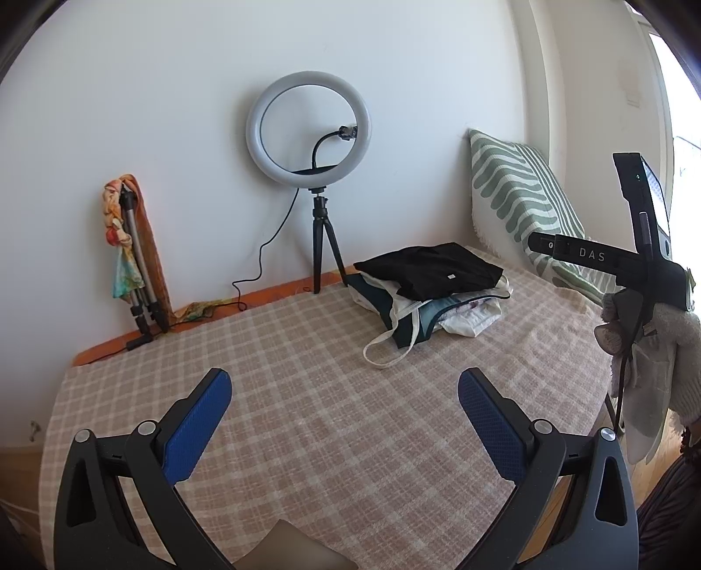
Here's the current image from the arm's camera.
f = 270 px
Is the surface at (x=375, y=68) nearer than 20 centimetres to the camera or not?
no
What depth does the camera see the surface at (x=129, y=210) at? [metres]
0.329 metres
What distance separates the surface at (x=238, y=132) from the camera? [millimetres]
410 millimetres
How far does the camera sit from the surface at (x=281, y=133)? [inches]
17.6 inches
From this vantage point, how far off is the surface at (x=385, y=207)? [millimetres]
631 millimetres
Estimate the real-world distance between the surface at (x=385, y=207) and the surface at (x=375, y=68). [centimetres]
35.5 centimetres
